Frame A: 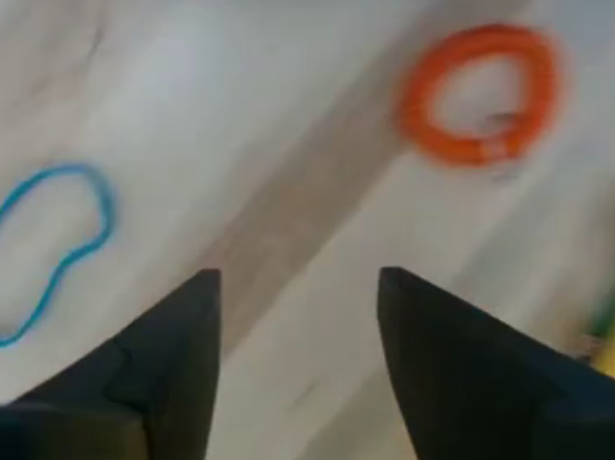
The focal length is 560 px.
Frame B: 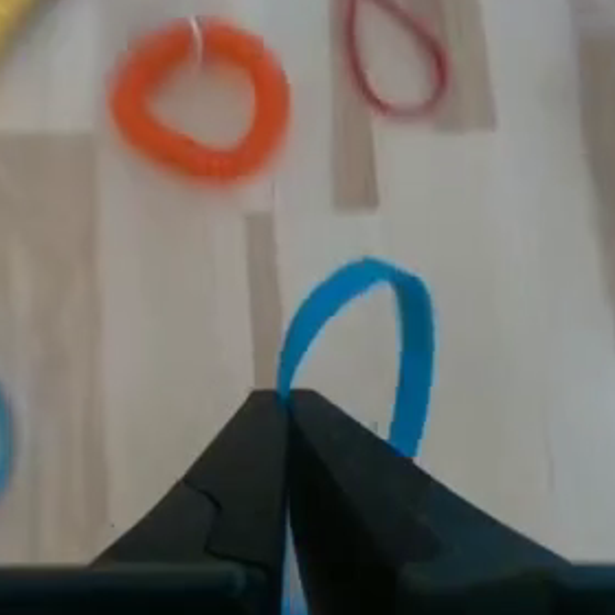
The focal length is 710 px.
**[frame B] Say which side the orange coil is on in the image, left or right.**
Left

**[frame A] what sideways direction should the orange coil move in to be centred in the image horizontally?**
Left

